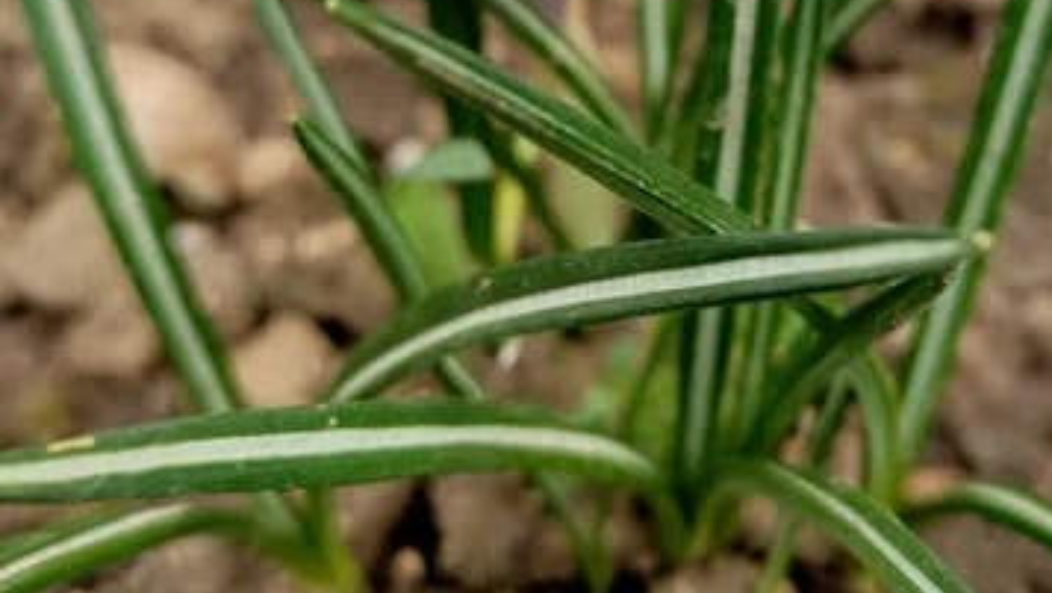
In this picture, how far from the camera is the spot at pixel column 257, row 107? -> 29.9 cm.
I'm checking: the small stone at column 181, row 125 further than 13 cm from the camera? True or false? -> True.
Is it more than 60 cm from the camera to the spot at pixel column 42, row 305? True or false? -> False.
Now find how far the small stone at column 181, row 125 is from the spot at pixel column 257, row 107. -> 1.3 cm.
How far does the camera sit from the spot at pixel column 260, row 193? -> 28.8 cm.
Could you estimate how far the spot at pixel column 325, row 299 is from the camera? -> 27.3 cm.
